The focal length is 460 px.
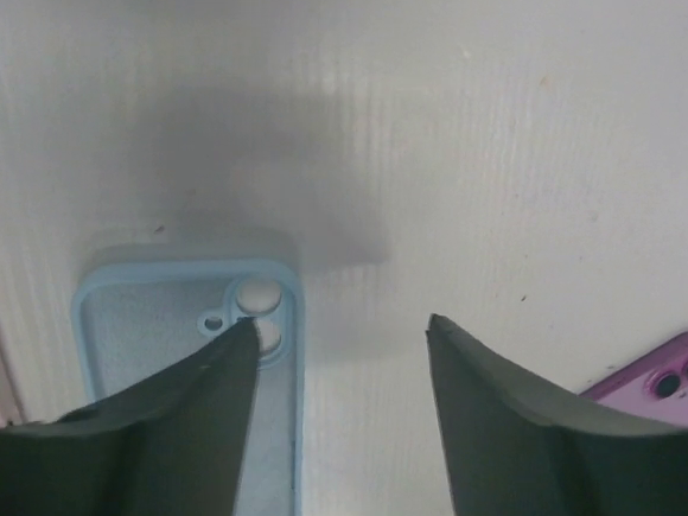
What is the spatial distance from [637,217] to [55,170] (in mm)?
216

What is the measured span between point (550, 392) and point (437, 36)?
0.115 metres

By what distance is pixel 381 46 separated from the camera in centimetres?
14.6

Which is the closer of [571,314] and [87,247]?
[87,247]

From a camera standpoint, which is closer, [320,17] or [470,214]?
[320,17]

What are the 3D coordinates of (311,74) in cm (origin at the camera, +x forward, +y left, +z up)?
(14.5, 1.0, 5.7)

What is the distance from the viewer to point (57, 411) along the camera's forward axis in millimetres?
169

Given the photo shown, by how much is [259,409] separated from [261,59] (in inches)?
5.17

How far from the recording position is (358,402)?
19.9 centimetres

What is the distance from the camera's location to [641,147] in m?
0.179

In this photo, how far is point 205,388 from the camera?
92 millimetres

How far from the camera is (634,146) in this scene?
17.8cm

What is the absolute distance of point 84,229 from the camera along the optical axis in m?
0.147

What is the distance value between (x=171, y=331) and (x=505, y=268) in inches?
5.20

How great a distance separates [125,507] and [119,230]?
10.8cm

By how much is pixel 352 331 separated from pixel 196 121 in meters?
0.096

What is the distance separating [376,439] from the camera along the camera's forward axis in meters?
0.209

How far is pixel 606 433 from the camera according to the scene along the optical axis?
5.7 cm

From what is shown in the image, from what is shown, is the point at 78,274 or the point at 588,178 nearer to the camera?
the point at 78,274

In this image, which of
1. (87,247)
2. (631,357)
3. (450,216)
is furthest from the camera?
(631,357)

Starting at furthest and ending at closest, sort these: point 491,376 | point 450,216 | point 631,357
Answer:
1. point 631,357
2. point 450,216
3. point 491,376

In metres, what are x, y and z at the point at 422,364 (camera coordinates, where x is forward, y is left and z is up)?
(0.198, -0.034, -0.046)

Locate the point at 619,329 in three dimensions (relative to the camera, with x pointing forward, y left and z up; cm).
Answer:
(21.4, -13.0, -3.3)
